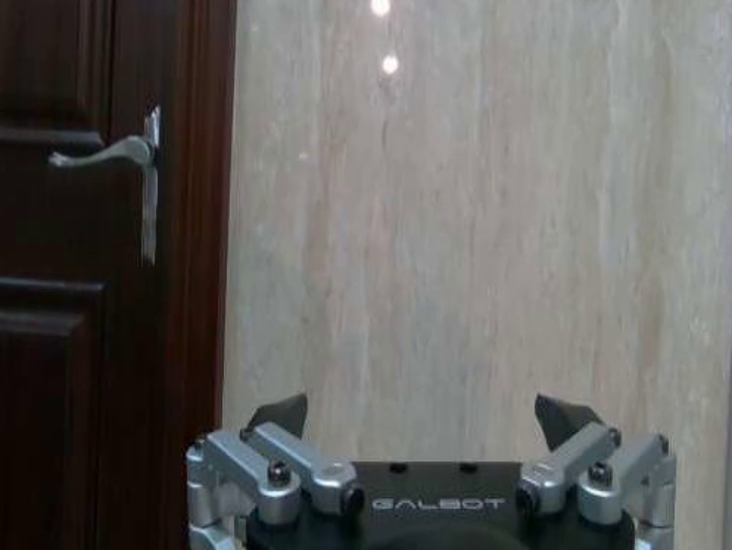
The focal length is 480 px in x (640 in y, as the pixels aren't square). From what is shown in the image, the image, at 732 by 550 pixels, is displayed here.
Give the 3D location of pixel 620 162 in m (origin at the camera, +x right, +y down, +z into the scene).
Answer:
(0.257, -0.084, 0.459)

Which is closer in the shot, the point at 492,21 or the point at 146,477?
the point at 492,21

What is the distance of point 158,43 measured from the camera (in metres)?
0.59

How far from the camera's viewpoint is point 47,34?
23.55 inches

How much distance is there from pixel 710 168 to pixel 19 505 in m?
0.84

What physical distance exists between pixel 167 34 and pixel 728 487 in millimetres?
721

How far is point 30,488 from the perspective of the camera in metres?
0.62

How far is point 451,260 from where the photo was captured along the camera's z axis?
474mm

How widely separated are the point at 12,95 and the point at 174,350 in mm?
356

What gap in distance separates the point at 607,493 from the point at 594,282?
14.80 inches

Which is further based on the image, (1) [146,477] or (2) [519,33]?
(1) [146,477]

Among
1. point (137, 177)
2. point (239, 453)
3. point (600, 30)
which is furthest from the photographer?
point (137, 177)

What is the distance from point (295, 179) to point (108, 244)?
274 millimetres

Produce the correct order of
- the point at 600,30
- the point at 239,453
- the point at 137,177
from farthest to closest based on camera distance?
1. the point at 137,177
2. the point at 600,30
3. the point at 239,453

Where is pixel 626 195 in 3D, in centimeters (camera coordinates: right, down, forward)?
(26.3, -6.0, 46.0)

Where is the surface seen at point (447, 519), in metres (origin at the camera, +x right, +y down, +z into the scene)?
(0.022, 0.048, 0.125)

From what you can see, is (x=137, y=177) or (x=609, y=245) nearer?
(x=609, y=245)

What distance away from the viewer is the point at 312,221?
1.583 ft

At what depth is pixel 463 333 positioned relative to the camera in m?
0.47

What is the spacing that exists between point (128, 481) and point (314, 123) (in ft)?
1.34

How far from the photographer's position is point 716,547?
0.46 m

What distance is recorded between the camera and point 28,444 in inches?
24.40

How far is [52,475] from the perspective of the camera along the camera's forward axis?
61.9 centimetres
